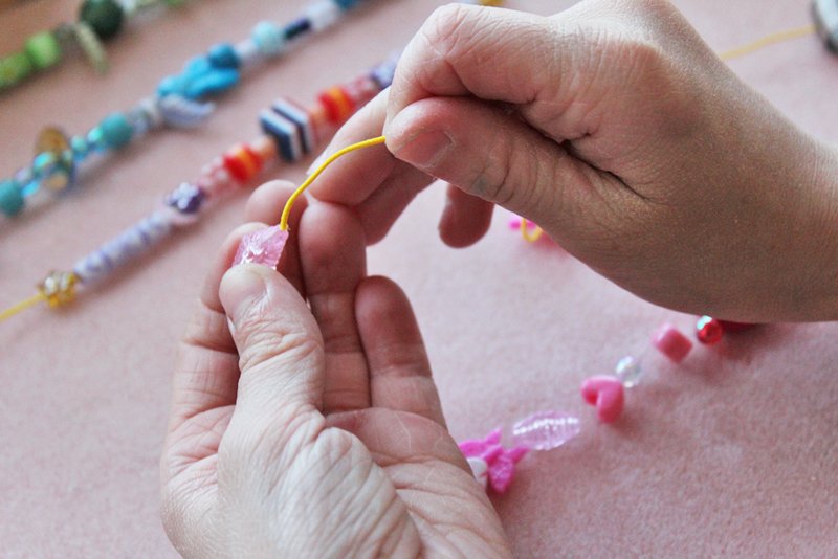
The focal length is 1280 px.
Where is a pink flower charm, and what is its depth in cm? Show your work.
Pixel: (492, 461)
Edge pixels: (464, 441), (513, 476)
Size in pixels = √((513 - 464)² + (476 - 441)²) = 60 px
Physical size ≈ 1.5 cm
Distance from the camera = focal length · physical size / size in pixels = 1280 · 1.5 / 60 = 32.0 cm
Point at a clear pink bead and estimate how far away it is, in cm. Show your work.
Pixel: (546, 430)
Edge pixels: (512, 435), (580, 425)
Size in pixels = √((580 - 512)² + (435 - 425)²) = 69 px
Physical size ≈ 1.7 cm
Distance from the camera = focal length · physical size / size in pixels = 1280 · 1.7 / 69 = 31.5 cm
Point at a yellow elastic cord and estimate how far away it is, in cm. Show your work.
Pixel: (317, 174)
Edge pixels: (280, 220), (383, 136)
Size in pixels = √((383 - 280)² + (220 - 136)²) = 133 px
Physical size ≈ 3.0 cm
Distance from the camera = focal length · physical size / size in pixels = 1280 · 3.0 / 133 = 28.9 cm
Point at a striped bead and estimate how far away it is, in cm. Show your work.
Pixel: (123, 248)
Edge pixels: (76, 276), (167, 220)
Size in pixels = √((167 - 76)² + (276 - 220)²) = 107 px
Physical size ≈ 3.0 cm
Distance from the camera = focal length · physical size / size in pixels = 1280 · 3.0 / 107 = 35.9 cm
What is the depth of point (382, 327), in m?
0.310
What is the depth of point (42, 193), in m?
0.382
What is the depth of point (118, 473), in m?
0.328
